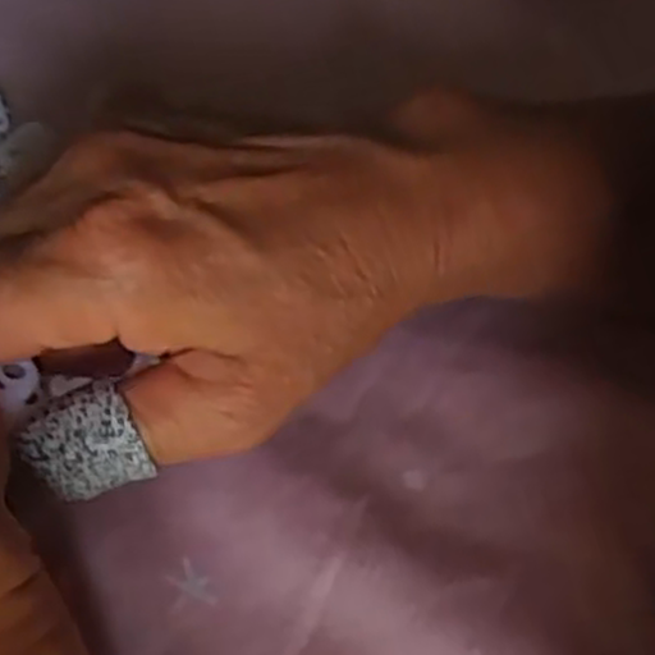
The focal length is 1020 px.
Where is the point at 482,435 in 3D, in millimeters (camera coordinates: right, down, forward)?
(43, 30, 280)

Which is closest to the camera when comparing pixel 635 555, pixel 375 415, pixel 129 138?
pixel 129 138

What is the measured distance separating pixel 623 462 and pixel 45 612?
0.519ft

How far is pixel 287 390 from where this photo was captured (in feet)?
0.779

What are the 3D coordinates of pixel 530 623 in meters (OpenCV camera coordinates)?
(0.048, 0.070, 0.242)

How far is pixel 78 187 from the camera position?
8.54 inches

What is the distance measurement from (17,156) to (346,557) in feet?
0.584

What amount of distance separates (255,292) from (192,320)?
1.5 cm

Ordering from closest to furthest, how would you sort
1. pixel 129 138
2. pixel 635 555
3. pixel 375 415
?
pixel 129 138 < pixel 635 555 < pixel 375 415

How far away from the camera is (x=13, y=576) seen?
0.575 ft

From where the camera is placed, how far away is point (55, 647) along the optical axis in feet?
0.566

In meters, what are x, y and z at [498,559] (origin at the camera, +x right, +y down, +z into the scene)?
(0.043, 0.058, 0.255)

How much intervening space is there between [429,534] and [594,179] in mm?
102

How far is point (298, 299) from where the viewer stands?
0.761 feet

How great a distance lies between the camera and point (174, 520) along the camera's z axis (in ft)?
0.862

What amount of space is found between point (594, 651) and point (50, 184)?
6.43 inches

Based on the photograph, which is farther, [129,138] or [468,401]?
[468,401]

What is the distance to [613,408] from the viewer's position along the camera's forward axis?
278 mm

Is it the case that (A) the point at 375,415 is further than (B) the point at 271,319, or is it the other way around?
(A) the point at 375,415

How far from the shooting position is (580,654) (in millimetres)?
236

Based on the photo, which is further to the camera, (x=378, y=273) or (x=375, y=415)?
(x=375, y=415)

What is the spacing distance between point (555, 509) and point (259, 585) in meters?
0.078

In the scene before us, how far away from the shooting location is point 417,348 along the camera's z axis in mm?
292
